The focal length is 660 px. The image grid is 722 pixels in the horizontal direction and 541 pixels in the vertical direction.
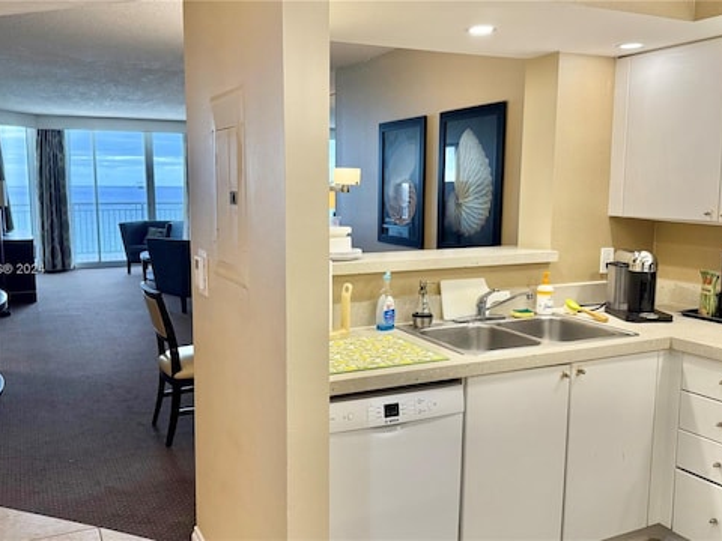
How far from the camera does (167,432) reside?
12.3 feet

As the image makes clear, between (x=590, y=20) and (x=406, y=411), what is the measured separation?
1.62 metres

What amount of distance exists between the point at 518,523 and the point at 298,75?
5.93 ft

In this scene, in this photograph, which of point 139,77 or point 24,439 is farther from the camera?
point 139,77

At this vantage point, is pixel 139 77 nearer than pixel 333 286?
No

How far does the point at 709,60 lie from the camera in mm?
2808

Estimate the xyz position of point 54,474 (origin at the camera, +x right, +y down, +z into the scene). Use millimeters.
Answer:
(-1535, 1022, 3256)

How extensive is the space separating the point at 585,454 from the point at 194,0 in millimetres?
2190

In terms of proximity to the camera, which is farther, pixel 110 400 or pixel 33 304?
pixel 33 304

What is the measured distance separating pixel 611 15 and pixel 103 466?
10.2ft

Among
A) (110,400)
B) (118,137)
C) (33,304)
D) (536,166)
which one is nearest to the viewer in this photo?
(536,166)

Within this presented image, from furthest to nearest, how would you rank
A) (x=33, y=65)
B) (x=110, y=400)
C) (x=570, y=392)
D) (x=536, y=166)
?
(x=33, y=65)
(x=110, y=400)
(x=536, y=166)
(x=570, y=392)

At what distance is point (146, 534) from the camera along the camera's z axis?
274 centimetres

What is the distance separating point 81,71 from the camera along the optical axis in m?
6.04

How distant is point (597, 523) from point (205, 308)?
174 cm

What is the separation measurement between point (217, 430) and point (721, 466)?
1.86 meters

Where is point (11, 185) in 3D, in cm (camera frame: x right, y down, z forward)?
(-530, -129, 981)

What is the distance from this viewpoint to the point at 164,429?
151 inches

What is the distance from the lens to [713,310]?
2.99 m

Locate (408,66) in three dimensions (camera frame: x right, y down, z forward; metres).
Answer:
(0.33, -1.43, 4.65)

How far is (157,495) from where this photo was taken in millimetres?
3074

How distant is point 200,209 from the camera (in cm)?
236

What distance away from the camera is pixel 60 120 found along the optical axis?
10051 mm
